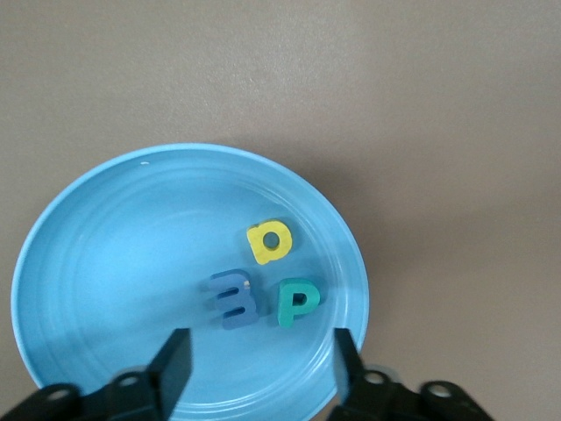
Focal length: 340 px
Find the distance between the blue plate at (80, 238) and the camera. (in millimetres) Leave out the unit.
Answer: 188
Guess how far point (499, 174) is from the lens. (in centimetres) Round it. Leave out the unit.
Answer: 22
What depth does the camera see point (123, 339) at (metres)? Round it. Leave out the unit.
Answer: 0.21
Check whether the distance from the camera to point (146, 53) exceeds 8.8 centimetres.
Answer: Yes.
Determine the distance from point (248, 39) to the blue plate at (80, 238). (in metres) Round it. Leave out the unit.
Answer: 0.14
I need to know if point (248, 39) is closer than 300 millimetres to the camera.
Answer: Yes.
